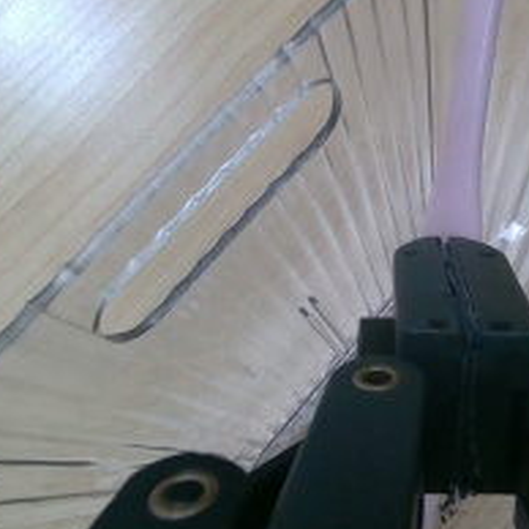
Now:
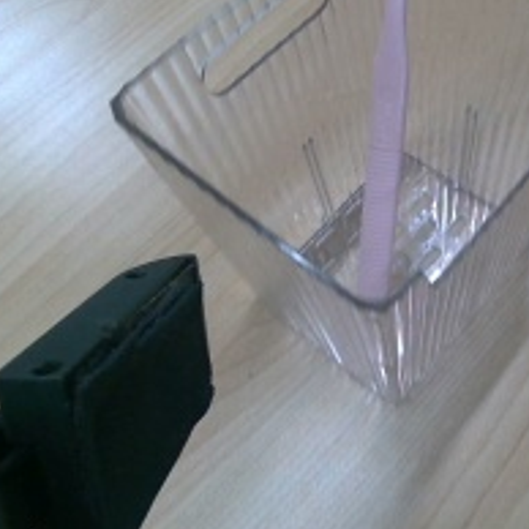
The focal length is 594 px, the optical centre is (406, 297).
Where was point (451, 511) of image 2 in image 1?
out of view
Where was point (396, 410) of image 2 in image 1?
out of view
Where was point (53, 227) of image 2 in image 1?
out of view
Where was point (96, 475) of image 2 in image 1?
on the gripper
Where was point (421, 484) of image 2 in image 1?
out of view
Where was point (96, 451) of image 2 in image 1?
on the gripper
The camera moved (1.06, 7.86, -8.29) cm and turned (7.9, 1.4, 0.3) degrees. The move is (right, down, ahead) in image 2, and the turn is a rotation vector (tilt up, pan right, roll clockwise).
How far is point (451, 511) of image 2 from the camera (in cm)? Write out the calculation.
In image 1: out of view, so can't triangulate
Estimated depth ≈ 21.4 cm
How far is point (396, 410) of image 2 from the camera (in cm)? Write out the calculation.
In image 1: out of view, so can't triangulate
Estimated depth ≈ 23.0 cm
